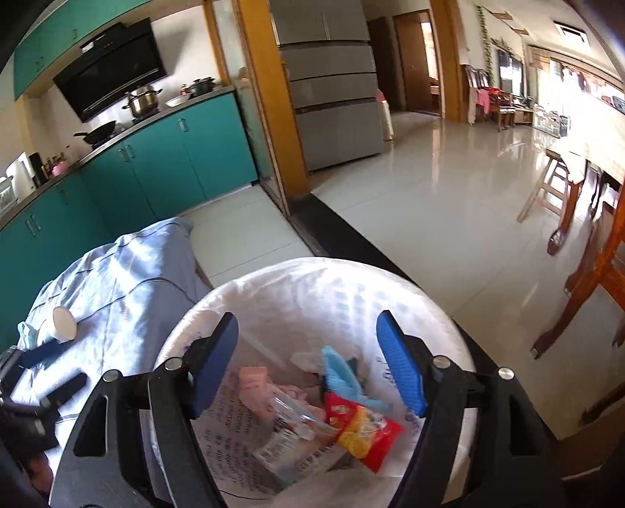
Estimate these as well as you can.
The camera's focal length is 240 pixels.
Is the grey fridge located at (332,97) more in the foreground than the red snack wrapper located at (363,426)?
No
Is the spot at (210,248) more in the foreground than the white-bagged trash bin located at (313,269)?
No
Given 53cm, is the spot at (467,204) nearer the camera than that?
No
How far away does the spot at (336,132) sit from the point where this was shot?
156.5cm
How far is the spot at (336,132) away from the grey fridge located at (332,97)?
26.1cm
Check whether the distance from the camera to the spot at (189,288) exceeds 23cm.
Yes
